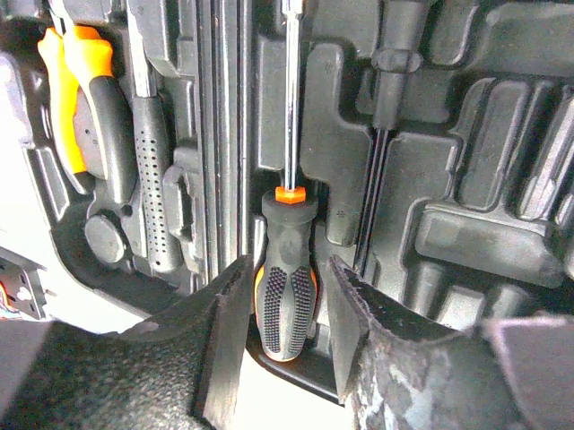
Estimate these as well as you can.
[INFO] nearer of the black case at pixel column 466, row 233 and the spot at pixel column 161, row 221: the black case at pixel column 466, row 233
[INFO] sensor-to-screwdriver at pixel column 284, row 299 distance: 0.169 m
[INFO] the spot at pixel column 367, row 288 range from camera: 0.103 m
[INFO] camera depth of the spot at pixel column 404, row 125: 0.127 m
[INFO] the spot at pixel column 359, row 97 rearward offset from the spot at pixel column 515, row 343: 0.100 m
